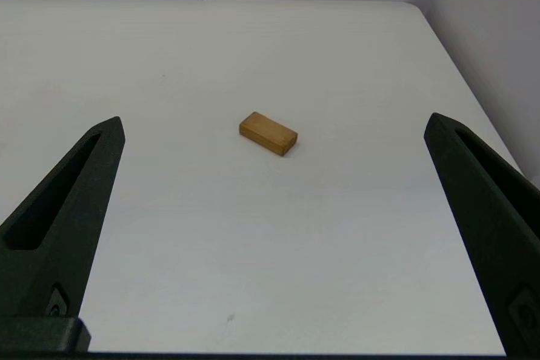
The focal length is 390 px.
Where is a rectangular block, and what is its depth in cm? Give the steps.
Location: (262, 130)
Edges: (243, 120), (292, 145)
Span in pixels = √((292 - 243)² + (145 - 120)²) = 55 px
Physical span ≈ 6.3 cm
Distance = focal length × physical span / span in pixels = 390 × 6.3 / 55 = 44.7 cm
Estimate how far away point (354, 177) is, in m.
0.403
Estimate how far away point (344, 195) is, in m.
0.385
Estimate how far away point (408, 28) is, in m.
0.638
